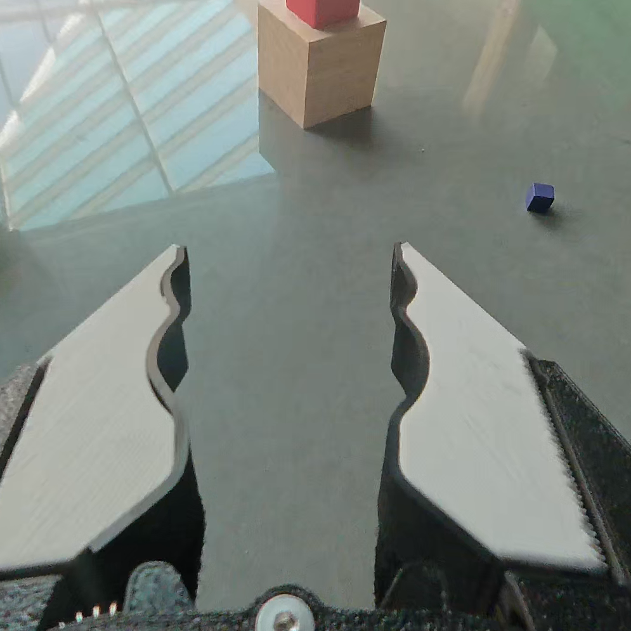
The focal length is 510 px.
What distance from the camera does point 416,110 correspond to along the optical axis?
310mm

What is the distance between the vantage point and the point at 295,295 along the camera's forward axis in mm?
223

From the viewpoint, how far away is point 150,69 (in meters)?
0.314

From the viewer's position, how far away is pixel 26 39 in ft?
1.062

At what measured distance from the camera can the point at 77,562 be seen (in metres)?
0.061

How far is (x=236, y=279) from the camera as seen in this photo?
8.88 inches

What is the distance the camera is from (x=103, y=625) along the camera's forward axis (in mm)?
52

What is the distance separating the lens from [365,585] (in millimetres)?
162

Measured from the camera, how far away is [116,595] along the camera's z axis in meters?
0.066
